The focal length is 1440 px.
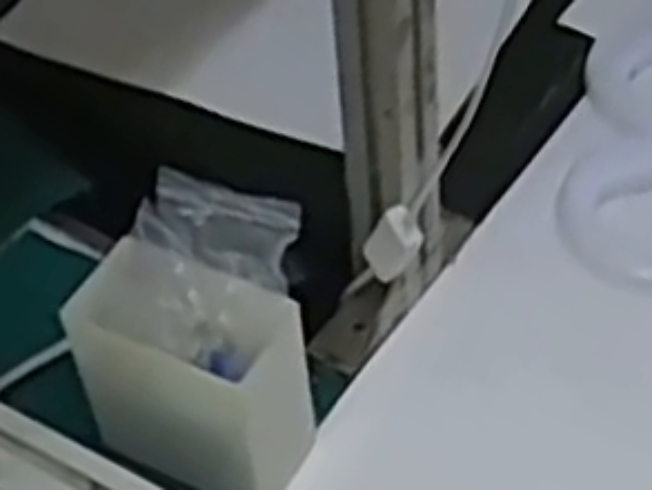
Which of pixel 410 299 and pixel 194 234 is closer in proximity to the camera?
pixel 194 234

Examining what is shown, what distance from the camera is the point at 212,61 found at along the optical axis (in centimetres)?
107.2

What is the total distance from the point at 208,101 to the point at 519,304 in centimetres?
30.8

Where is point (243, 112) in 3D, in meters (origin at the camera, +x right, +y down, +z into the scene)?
(-0.061, -0.098, 1.061)

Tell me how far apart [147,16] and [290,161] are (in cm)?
15.2

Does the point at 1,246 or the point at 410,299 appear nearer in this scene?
the point at 410,299

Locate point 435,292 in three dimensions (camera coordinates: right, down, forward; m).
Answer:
(0.070, 0.031, 0.928)

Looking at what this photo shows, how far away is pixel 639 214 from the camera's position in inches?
37.63

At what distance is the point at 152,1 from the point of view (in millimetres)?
1065

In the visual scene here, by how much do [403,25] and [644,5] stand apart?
41.6 cm

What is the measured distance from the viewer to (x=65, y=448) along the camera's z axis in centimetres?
67.3

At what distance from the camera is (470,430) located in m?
0.88

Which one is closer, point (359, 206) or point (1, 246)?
point (359, 206)

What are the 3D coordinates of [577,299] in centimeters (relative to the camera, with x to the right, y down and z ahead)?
(16.0, 3.5, 91.0)

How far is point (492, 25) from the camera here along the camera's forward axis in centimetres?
103.1

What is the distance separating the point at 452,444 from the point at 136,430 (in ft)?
0.63

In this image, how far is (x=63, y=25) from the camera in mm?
1092

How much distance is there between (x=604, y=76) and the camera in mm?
1058

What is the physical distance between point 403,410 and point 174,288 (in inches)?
8.35

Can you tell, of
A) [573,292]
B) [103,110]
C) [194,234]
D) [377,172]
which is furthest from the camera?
[103,110]

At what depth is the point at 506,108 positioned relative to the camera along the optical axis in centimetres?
103.7

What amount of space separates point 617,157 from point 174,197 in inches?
14.78

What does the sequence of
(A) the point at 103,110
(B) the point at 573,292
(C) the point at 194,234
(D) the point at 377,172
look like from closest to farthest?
(C) the point at 194,234 → (D) the point at 377,172 → (B) the point at 573,292 → (A) the point at 103,110
